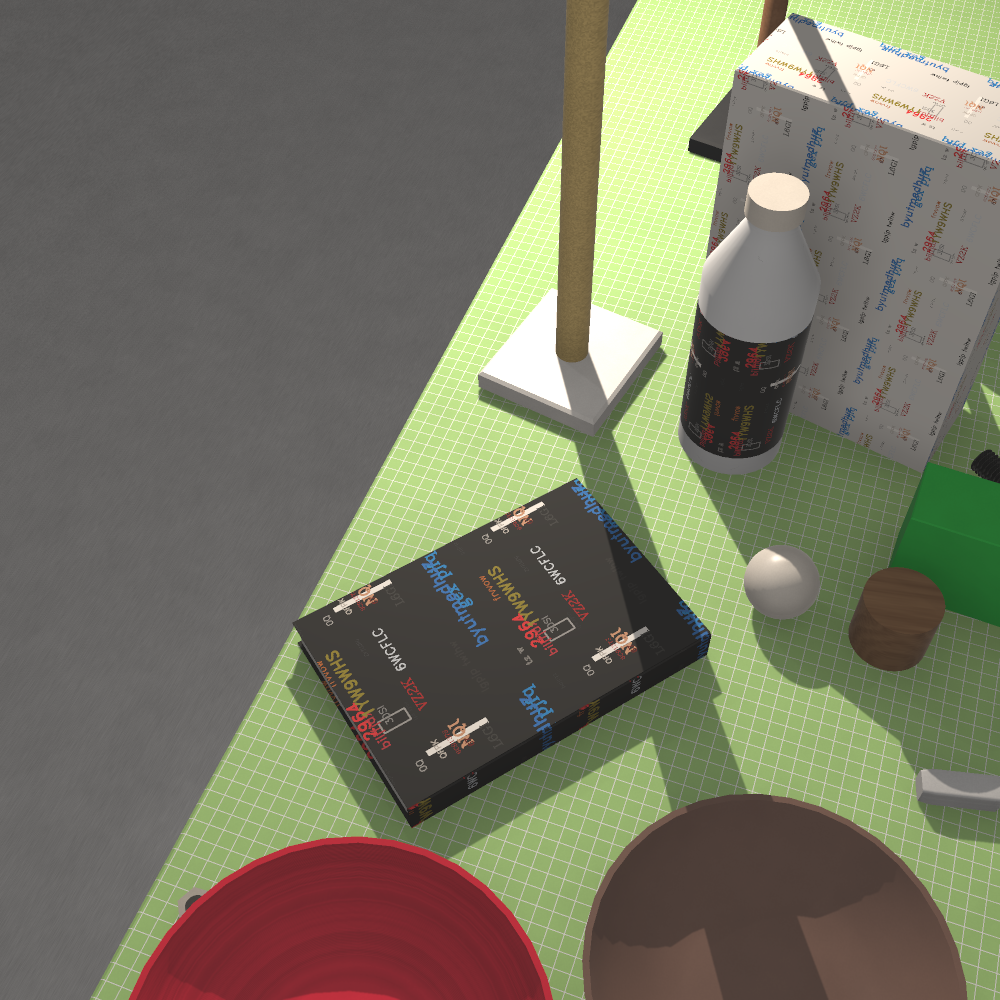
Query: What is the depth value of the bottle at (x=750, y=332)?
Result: 64.1 cm
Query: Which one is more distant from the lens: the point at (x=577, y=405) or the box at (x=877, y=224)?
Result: The point at (x=577, y=405)
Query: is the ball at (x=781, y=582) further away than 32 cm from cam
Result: Yes
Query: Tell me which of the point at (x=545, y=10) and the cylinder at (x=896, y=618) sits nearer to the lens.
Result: The cylinder at (x=896, y=618)
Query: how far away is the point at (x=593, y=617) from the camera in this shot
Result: 64.6 cm
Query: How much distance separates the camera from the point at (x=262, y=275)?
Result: 191.6 cm
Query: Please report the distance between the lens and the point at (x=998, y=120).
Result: 58.9 cm
